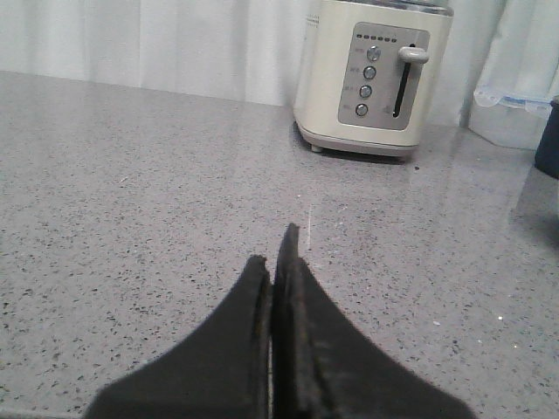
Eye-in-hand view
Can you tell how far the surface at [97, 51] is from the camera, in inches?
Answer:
Around 28.6 inches.
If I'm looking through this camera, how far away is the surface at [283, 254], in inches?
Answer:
I'd say 5.1 inches.
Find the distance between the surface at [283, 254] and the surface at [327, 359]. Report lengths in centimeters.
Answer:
Best guess: 5.9 centimeters.
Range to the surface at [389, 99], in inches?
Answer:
Looks like 19.0 inches.
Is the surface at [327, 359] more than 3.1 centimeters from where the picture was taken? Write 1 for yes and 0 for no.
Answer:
1
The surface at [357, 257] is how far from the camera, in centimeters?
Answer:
Its depth is about 31.0 centimeters.
